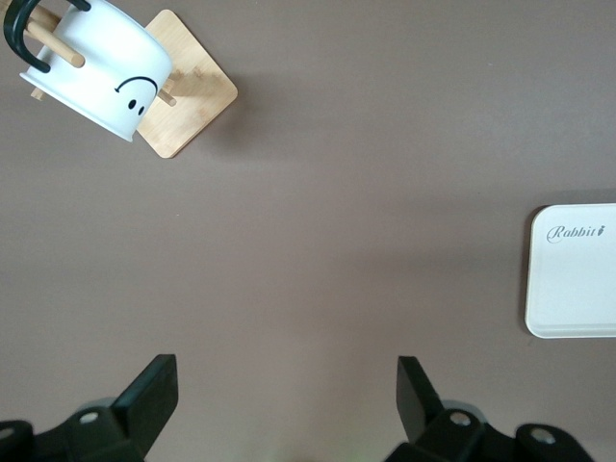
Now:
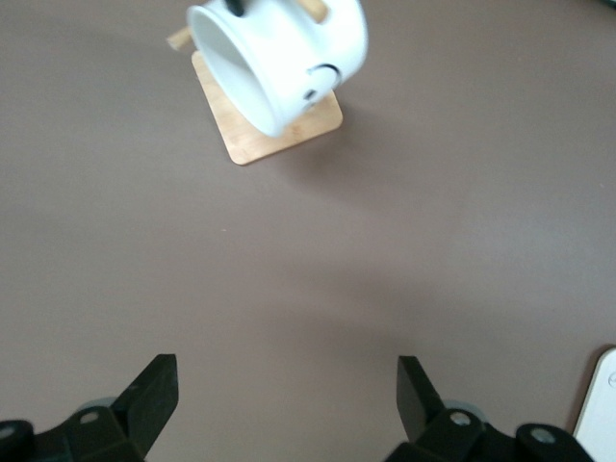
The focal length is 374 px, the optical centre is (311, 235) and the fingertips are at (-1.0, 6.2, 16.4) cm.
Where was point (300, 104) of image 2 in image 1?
[128, 114]
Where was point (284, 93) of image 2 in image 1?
[106, 114]
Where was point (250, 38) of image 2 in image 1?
[61, 87]
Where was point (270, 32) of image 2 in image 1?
[72, 76]
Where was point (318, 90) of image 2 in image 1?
[136, 99]
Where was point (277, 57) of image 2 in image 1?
[85, 91]
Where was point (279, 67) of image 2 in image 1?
[90, 98]
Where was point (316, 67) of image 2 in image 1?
[120, 85]
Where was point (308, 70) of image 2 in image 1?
[116, 89]
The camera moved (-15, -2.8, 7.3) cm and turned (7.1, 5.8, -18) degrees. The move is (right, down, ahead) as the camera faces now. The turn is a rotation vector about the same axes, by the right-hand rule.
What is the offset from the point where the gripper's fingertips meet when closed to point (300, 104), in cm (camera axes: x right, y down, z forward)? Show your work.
In image 1: (128, 114)
Lens distortion: small
With the camera's turn undone = (128, 114) rotated by (-7.1, -5.8, 18) degrees = (129, 102)
Parallax in x = 129 - 300 = -171 px
Pixels from centre = 129 - 311 = -182 px
Depth = (focal length * move right - pixels from centre * move ahead) / parallax = (374 * (-15) - (-182) * 7.3) / (-171) = (-5610 - (-1328.6)) / (-171) = -4281.4 / (-171) = 25.0 cm
Right of the camera = (x - centre x) * depth / focal length = (300 - 311) * 25.0 / 374 = -0.7 cm
Down from the camera = (y - centre y) * depth / focal length = (104 - 235) * 25.0 / 374 = -8.8 cm
From the fingertips = (right, down, depth) - fingertips = (-0.7, -8.8, 25.0) - (-1.0, 6.2, 16.4) = (0.3, -15.0, 8.6) cm
If I closed now, would that point be between the fingertips? no
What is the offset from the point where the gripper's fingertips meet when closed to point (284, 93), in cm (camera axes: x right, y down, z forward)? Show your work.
In image 1: (106, 114)
Lens distortion: small
With the camera's turn undone = (106, 114) rotated by (-7.1, -5.8, 18) degrees = (107, 94)
Parallax in x = 107 - 284 = -177 px
Pixels from centre = 107 - 311 = -204 px
Depth = (focal length * move right - pixels from centre * move ahead) / parallax = (374 * (-15) - (-204) * 7.3) / (-177) = (-5610 - (-1489.2)) / (-177) = -4120.8 / (-177) = 23.3 cm
Right of the camera = (x - centre x) * depth / focal length = (284 - 311) * 23.3 / 374 = -1.7 cm
Down from the camera = (y - centre y) * depth / focal length = (93 - 235) * 23.3 / 374 = -8.8 cm
From the fingertips = (right, down, depth) - fingertips = (-1.7, -8.8, 23.3) - (-1.0, 6.2, 16.4) = (-0.7, -15.0, 6.9) cm
If I closed now, would that point be between the fingertips? no
